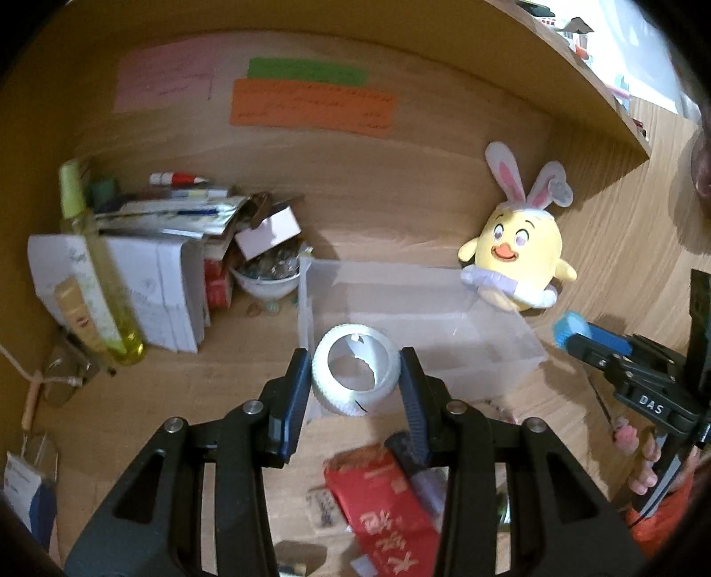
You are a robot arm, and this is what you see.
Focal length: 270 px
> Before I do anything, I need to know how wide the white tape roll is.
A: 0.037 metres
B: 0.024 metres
A
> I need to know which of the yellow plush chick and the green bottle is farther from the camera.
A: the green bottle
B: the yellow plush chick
B
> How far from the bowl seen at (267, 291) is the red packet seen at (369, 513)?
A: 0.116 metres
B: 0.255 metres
B
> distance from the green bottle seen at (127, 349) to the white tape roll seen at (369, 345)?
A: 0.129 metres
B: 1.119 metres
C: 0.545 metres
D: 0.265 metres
D
